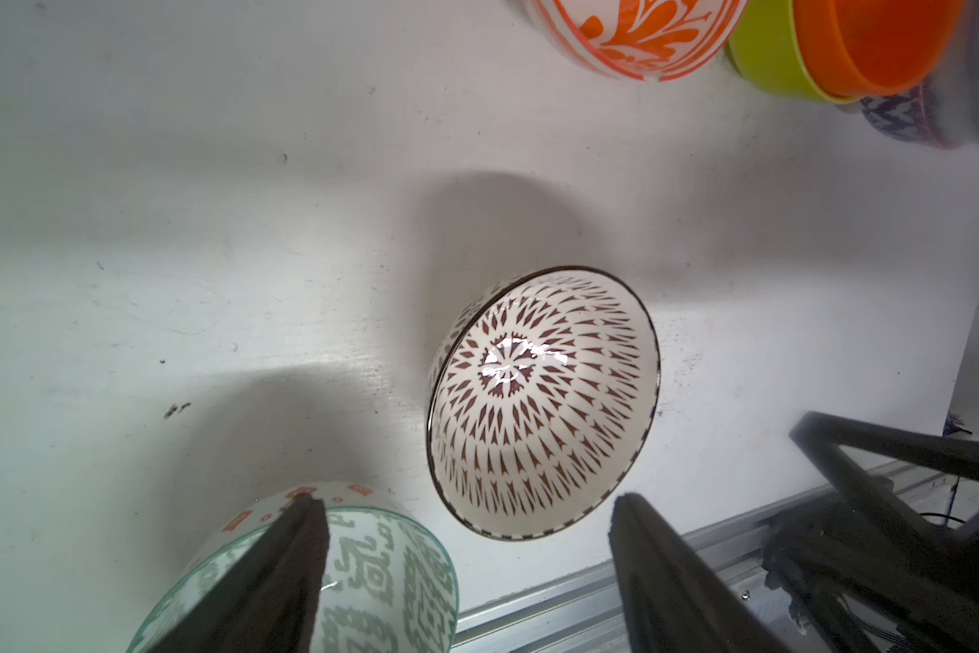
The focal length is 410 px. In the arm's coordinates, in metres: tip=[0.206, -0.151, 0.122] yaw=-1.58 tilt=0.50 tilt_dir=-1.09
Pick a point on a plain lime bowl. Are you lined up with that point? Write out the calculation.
Plain lime bowl: pixel (762, 45)
Spot straight below the gripper: (369, 339)
Offset right in the image ~ 0.205 m
Offset up in the image ~ 0.131 m
Image right, in the arm's axes = (cos(yaw), sin(yaw)) = (cos(-1.58), sin(-1.58)) = (-0.009, -1.000)
Image up, in the arm's axes = (-sin(yaw), cos(yaw)) = (1.000, -0.009)
Move = offset right * image right + offset up * image up = 0.205 * (-0.009, -1.000) + 0.131 * (1.000, -0.009) = (0.129, -0.206) m
Goal = tip + move = (0.206, -0.151) + (0.129, -0.206) = (0.335, -0.357) m
Distance to move = sqrt(0.129**2 + (-0.206)**2) = 0.243 m
Lined up (within 0.02 m)? 0.243 >= 0.02, so no
